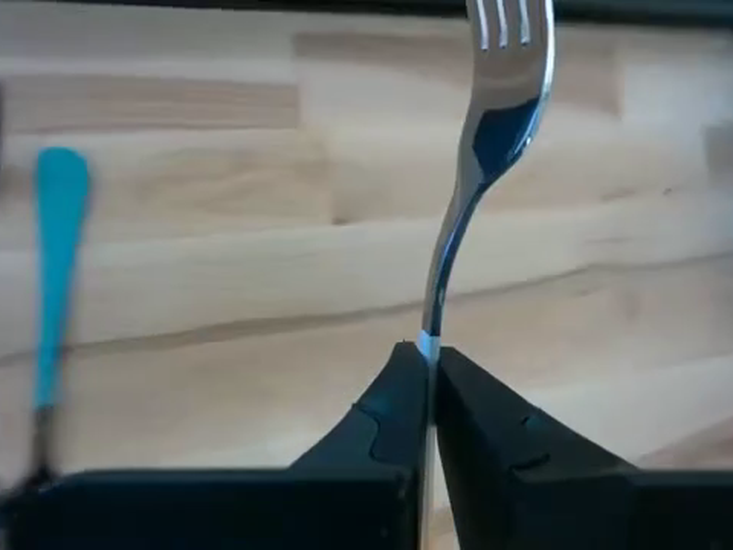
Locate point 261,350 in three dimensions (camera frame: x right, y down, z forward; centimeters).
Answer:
(-4.4, 3.2, 21.1)

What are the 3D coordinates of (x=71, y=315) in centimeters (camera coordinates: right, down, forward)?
(-11.5, 1.6, 19.5)

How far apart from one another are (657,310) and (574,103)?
4.67 inches

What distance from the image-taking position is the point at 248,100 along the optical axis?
0.216 meters

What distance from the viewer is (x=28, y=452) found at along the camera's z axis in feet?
0.619

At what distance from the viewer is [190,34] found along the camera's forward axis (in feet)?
0.698

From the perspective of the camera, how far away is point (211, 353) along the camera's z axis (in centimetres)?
20.6

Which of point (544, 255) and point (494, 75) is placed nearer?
point (494, 75)

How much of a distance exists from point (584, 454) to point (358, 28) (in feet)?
0.722

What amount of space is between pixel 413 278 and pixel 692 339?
0.164 m

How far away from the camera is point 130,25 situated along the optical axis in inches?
8.17

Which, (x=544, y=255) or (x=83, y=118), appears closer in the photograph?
(x=83, y=118)

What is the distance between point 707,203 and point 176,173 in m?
0.279

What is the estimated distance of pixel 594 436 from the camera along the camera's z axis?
244 millimetres

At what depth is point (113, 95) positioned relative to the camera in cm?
20.4

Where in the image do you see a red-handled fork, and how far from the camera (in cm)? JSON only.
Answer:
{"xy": [490, 145], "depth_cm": 9.6}

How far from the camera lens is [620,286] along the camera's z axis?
0.253 m
